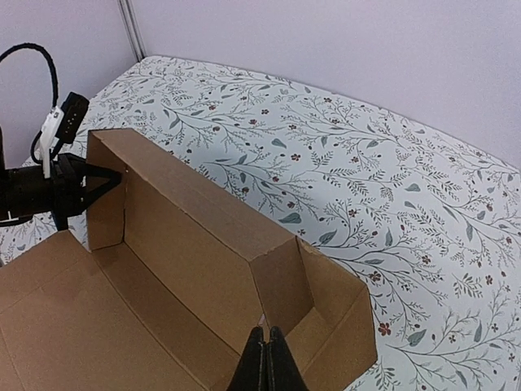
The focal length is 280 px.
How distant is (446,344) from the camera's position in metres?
0.284

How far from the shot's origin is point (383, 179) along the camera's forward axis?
45.0 cm

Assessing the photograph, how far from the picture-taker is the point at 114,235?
0.367 metres

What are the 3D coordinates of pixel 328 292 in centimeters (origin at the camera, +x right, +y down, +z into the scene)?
(5.0, 7.4, 19.6)

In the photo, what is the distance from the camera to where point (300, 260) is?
0.200 metres

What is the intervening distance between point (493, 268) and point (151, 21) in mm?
1016

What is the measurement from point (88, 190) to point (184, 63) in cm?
55.5

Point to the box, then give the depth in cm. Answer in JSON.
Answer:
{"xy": [188, 236], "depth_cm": 29.8}

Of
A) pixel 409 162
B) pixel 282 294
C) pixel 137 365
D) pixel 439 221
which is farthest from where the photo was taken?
pixel 409 162

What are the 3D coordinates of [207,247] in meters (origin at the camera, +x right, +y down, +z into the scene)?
(-0.057, 0.057, 0.285)

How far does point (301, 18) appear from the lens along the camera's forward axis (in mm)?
499

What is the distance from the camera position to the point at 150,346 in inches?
10.53

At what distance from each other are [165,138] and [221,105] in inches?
5.69

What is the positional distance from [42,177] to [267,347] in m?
0.302

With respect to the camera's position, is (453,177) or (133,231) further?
(453,177)

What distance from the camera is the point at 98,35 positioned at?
632 mm

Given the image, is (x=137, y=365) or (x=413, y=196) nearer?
(x=137, y=365)

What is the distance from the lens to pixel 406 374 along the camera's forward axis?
0.270 m
